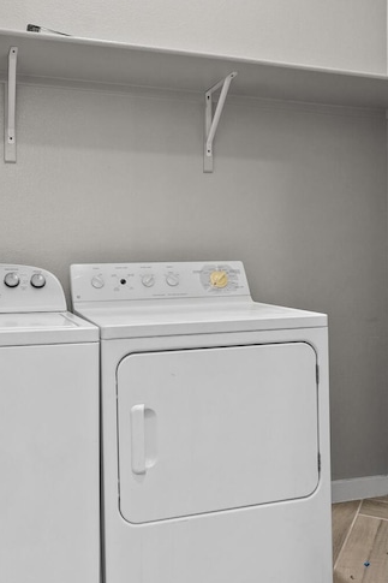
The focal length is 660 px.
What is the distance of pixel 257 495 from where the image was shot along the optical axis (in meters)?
1.74

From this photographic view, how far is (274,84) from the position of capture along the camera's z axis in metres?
2.36

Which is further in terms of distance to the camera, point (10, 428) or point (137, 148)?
point (137, 148)

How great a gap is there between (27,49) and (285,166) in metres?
1.12

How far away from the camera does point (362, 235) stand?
9.12 feet

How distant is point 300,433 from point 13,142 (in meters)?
1.31

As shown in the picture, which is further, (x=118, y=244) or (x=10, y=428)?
(x=118, y=244)

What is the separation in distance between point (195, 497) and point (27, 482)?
428 mm

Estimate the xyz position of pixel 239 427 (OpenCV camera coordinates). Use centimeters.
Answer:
(12, 35, 172)

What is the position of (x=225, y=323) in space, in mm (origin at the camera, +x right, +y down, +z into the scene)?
(79, 83, 1707)

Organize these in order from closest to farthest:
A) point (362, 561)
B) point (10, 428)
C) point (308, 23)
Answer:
point (10, 428), point (362, 561), point (308, 23)

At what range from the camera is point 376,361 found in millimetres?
2807

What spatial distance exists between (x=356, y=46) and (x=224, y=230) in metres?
0.93

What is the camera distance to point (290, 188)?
265cm

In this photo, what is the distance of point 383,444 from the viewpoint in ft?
9.25

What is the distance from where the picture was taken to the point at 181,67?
2.14m

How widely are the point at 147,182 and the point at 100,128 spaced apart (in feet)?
0.83

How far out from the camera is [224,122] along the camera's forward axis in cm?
252

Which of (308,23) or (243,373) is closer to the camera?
(243,373)

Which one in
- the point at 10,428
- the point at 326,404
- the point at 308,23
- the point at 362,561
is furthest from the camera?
the point at 308,23

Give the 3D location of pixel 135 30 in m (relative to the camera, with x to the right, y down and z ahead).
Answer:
(-0.21, -0.92, 2.33)

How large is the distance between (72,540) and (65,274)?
0.98 meters

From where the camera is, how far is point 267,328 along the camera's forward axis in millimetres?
1761
